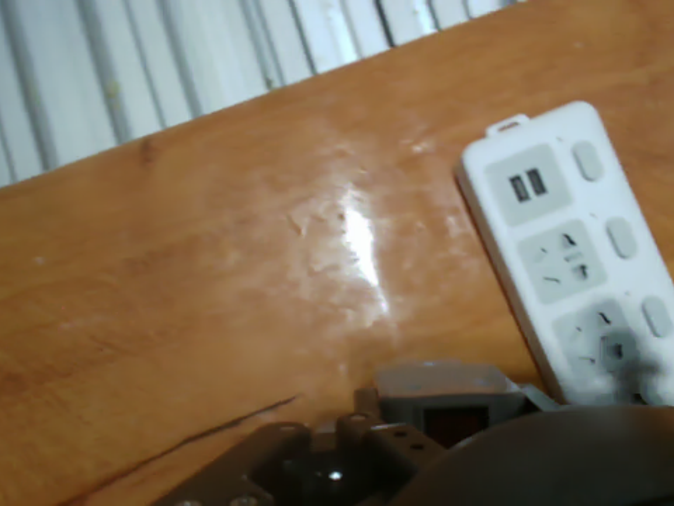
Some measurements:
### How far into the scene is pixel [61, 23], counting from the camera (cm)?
37.3

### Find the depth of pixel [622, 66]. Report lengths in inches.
13.9

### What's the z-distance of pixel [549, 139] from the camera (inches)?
12.5

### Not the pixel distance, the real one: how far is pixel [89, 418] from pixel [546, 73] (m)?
0.315

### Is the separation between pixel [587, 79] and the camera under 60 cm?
yep

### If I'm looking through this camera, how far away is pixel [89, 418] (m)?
0.347

